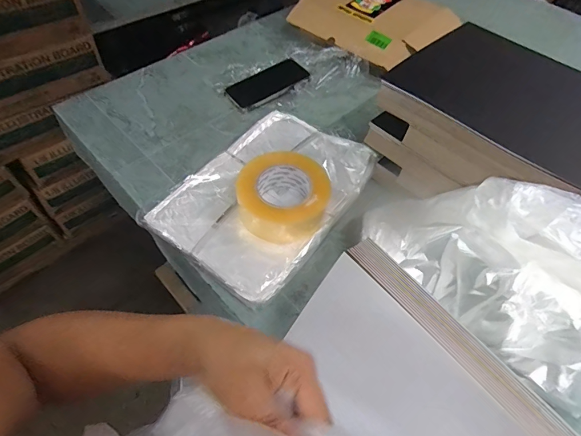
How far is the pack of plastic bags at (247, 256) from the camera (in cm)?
58.9
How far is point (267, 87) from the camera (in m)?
0.75
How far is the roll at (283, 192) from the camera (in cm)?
53.7
